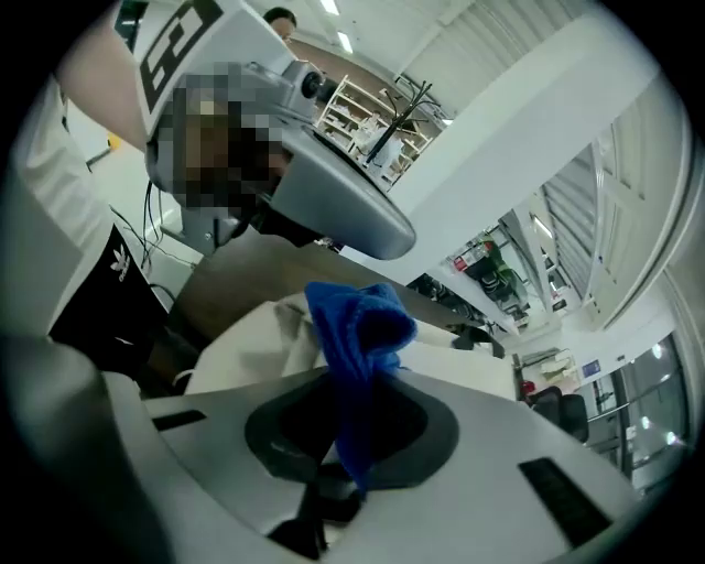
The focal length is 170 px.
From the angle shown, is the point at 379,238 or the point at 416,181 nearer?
the point at 379,238

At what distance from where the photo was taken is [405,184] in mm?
468

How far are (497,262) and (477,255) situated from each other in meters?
0.387

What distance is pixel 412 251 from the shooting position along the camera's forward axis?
0.499 m

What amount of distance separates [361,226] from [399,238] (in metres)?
0.021

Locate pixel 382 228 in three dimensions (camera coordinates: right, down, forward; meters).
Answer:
(0.012, -0.027, 0.079)

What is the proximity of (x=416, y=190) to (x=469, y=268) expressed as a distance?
2.493 ft

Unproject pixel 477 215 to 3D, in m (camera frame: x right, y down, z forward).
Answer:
(0.324, -0.184, 0.374)

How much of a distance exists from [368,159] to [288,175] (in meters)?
1.413

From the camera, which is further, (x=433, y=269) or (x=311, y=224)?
(x=433, y=269)

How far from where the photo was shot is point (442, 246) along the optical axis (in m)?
0.474

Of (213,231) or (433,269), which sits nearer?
(213,231)

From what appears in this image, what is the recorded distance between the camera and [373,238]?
0.084 m

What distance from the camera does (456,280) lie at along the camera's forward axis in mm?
795

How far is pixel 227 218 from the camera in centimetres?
8.6

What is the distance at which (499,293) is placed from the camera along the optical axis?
3.359 ft

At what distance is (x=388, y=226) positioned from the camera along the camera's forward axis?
0.079 m

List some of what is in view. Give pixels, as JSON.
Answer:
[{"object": "blue cloth", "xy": [355, 331]}]
